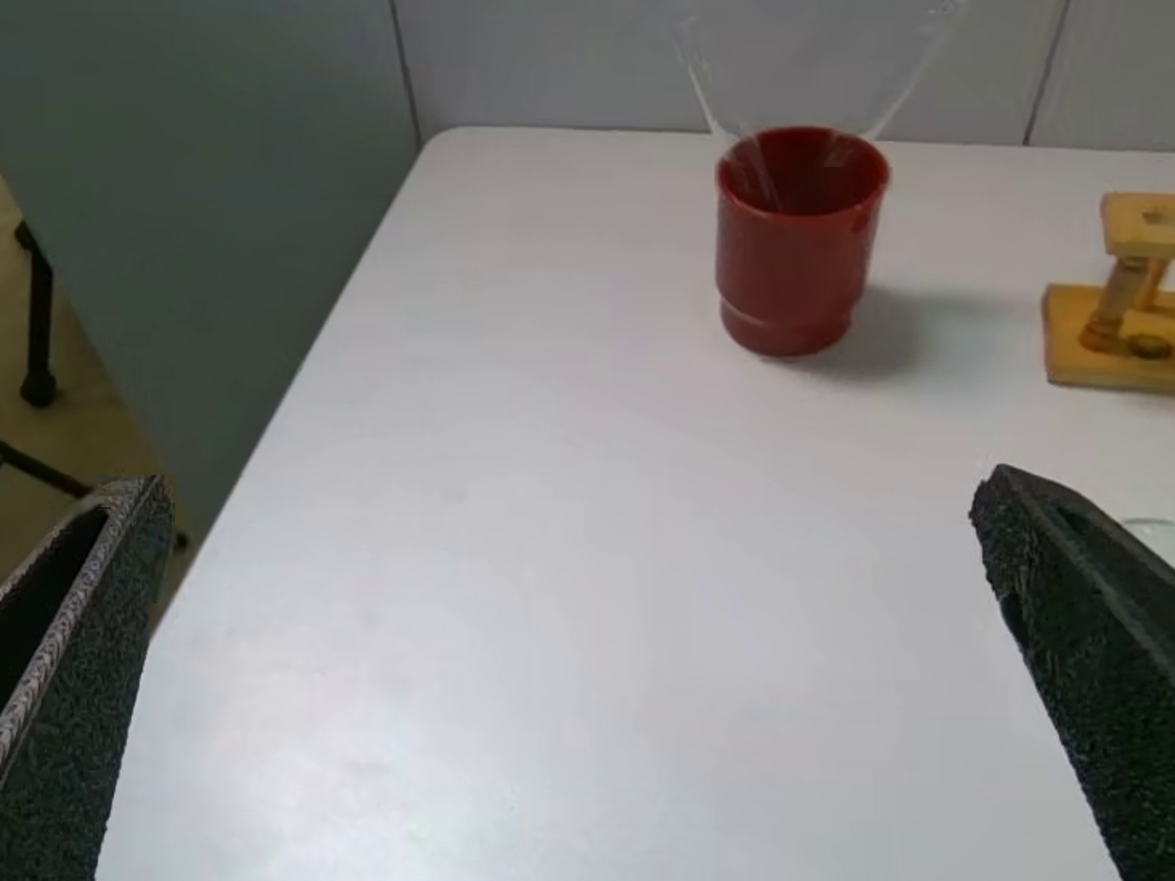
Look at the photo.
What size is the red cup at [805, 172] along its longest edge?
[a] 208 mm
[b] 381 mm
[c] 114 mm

c

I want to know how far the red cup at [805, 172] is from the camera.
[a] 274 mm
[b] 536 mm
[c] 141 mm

b

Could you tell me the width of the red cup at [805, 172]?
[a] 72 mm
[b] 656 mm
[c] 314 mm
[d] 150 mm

a

